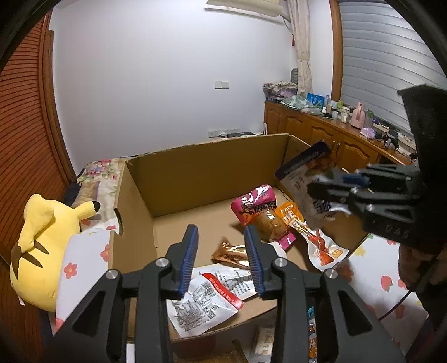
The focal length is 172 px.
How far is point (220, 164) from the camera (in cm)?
29.3
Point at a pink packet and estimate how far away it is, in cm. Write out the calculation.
Position in the image: (255, 201)
Opposite edges: (236, 215), (274, 192)
Size in pixels = √((274 - 236)² + (215 - 192)²) = 44 px
Real size ≈ 7.5 cm
Distance = focal length · real size / size in pixels = 172 · 7.5 / 44 = 29.3 cm
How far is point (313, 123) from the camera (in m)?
1.363
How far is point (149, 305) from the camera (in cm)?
5.0
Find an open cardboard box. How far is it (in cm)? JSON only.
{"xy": [209, 167], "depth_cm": 28.8}
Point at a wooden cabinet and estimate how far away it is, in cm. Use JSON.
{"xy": [320, 134], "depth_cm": 131.1}
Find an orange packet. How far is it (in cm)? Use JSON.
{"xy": [293, 218], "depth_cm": 27.5}
